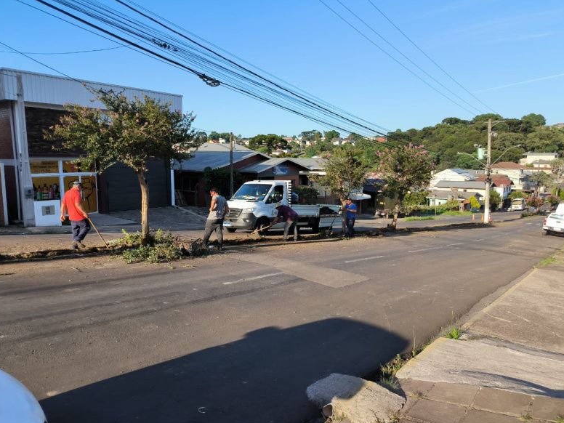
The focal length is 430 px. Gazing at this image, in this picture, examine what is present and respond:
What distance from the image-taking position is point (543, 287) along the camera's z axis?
10.1 m

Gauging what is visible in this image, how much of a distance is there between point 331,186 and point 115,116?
13144 mm

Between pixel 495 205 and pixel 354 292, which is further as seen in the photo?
pixel 495 205

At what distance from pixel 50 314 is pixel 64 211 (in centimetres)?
498

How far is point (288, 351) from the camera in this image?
18.2 feet

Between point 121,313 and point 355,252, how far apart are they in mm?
8970

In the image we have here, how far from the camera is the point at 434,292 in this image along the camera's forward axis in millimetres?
9227

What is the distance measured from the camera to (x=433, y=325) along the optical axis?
714 cm

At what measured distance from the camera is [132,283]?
8.07m

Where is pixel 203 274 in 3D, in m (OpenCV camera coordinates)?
(-1.68, 1.35, 9.17)

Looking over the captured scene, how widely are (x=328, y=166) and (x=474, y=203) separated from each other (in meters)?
51.9

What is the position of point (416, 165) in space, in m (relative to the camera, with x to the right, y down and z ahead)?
(7.12, -2.43, 22.45)

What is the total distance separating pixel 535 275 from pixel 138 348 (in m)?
10.9

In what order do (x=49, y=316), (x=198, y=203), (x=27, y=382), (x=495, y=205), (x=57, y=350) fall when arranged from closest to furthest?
1. (x=27, y=382)
2. (x=57, y=350)
3. (x=49, y=316)
4. (x=198, y=203)
5. (x=495, y=205)

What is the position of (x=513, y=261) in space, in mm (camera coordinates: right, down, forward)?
(8172, 1758, 14992)

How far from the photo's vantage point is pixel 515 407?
391cm

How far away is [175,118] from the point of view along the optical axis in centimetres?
1154

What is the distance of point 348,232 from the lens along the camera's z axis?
1864 cm

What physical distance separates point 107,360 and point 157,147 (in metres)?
7.29

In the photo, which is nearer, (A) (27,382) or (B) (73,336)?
(A) (27,382)

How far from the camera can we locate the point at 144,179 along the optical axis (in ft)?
38.6

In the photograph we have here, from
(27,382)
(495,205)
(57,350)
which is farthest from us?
(495,205)

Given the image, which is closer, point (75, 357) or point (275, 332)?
point (75, 357)
